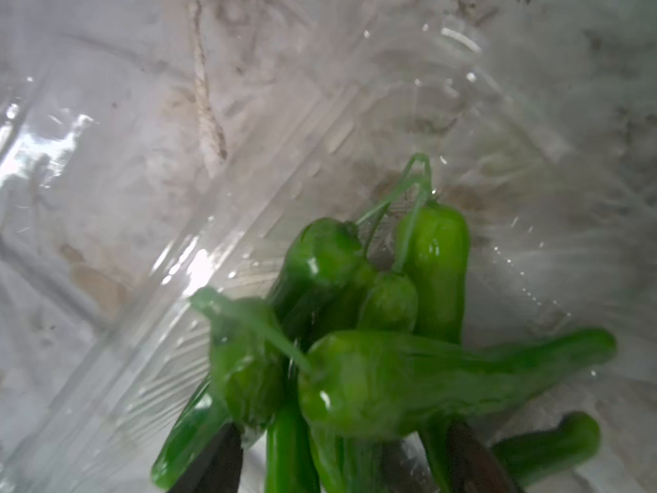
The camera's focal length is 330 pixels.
**Question:** how much do we translate the arm in the plane normal to the approach direction to target the small green pepper @ (536,455)
**Answer:** It needs 6.3 centimetres right and 1.8 centimetres down.

**Question:** find the forward offset of the small green pepper @ (536,455) from the fingertips along the tool axis
**Answer:** 0.8 centimetres in the pointing direction.

